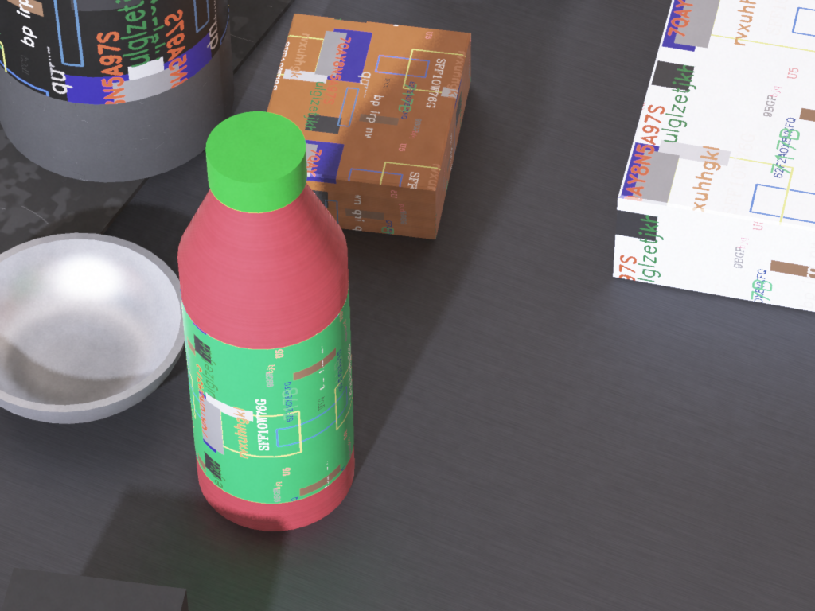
The estimated depth of the bottle @ column 267, row 332 from the camera is 0.98 metres.
The z-distance from the camera to the box @ column 376, row 118 is 1.14 metres.
From the box @ column 376, row 118 to the bowl @ column 85, row 327 it is 0.13 metres.
Measured in 3D, the distance from the bottle @ column 267, row 332 to pixel column 173, row 44 is 0.18 metres.
Pixel column 672, row 349 sits 1.10 metres from the camera.
Along the camera's viewing axis, the bowl @ column 85, row 327 is 1.10 metres out.
